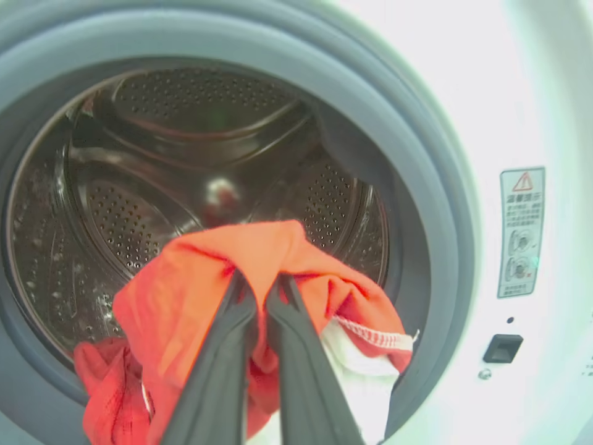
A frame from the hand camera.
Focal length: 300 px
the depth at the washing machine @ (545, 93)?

~15.1 cm

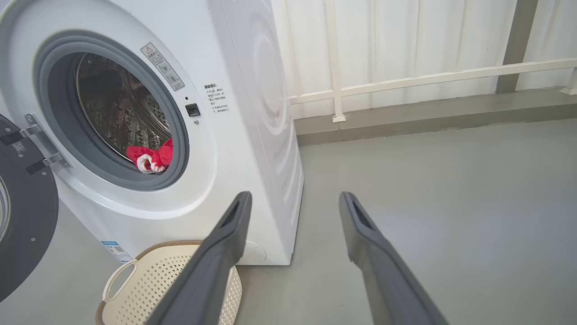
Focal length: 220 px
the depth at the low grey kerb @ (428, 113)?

~115.0 cm

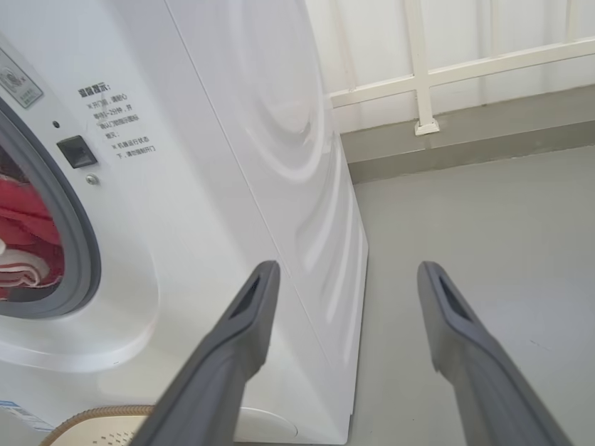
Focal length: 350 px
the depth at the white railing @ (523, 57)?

~97.1 cm

